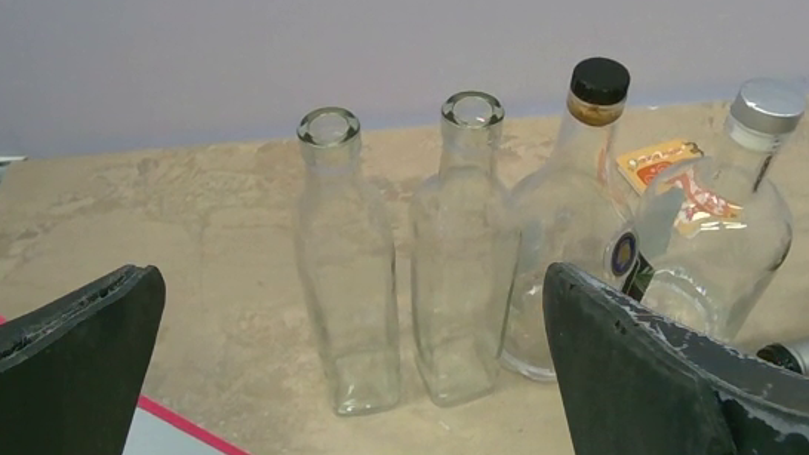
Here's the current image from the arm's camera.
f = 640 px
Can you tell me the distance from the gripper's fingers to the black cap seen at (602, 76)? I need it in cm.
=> Something like 22.4 cm.
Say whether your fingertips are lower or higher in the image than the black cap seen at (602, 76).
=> The fingertips are lower in the image.
